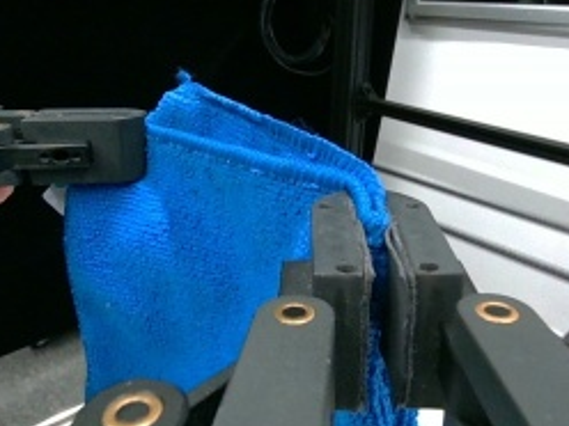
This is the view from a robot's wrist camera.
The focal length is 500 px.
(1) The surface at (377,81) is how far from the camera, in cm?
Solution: 142.8 cm.
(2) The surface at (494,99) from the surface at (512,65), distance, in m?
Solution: 0.107 m.
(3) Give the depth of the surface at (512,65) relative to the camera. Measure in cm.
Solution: 130.1 cm.
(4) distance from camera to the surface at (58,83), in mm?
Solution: 1141 mm.
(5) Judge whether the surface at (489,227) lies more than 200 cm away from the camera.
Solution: No.
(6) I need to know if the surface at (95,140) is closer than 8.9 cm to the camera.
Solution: No.
